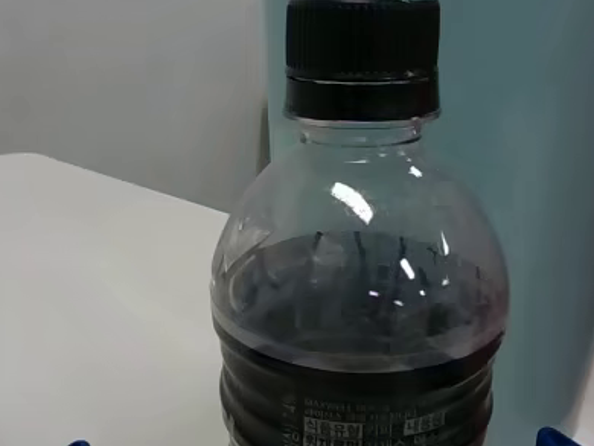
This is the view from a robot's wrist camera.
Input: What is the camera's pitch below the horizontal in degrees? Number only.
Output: 21
